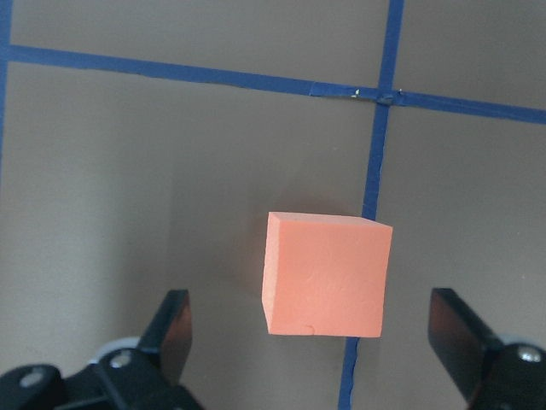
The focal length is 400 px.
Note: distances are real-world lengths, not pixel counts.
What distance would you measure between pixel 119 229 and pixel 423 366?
231 mm

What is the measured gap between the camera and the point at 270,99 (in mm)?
262

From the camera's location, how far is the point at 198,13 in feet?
0.835

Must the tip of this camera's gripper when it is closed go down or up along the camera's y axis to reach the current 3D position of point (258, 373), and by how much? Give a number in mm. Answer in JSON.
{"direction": "down", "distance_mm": 77}

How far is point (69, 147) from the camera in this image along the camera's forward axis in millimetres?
251

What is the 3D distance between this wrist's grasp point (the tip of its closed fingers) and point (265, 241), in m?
0.111

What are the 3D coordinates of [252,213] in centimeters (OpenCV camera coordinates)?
(-1.8, 0.7, 26.5)

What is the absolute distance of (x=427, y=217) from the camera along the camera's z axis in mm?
278

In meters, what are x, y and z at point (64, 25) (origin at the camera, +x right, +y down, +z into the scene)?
(-0.134, -0.111, 0.246)

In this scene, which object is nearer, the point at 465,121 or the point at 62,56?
the point at 62,56

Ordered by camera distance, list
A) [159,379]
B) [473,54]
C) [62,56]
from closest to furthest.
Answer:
[159,379]
[62,56]
[473,54]

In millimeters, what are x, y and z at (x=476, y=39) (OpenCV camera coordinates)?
(135, -113, 273)

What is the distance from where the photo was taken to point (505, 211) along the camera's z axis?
11.17 inches

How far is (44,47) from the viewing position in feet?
0.807

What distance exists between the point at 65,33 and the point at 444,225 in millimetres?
279

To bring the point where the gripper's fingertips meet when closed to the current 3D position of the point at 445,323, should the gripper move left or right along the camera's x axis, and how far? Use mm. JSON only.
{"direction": "right", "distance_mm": 42}

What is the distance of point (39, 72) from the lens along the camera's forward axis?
0.247 metres

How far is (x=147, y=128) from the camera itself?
0.837 feet

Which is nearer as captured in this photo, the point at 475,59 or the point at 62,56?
the point at 62,56

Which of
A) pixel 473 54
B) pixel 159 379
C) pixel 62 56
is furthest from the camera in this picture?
pixel 473 54

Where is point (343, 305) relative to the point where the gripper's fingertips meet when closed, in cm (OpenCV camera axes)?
(2.2, 1.5, 5.3)

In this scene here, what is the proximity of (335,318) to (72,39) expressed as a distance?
230mm

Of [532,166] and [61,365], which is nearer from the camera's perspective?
[61,365]

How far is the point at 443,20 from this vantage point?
27.0 cm

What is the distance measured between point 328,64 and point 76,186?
0.181m

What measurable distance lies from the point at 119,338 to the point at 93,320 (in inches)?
0.79

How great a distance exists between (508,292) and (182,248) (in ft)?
0.762
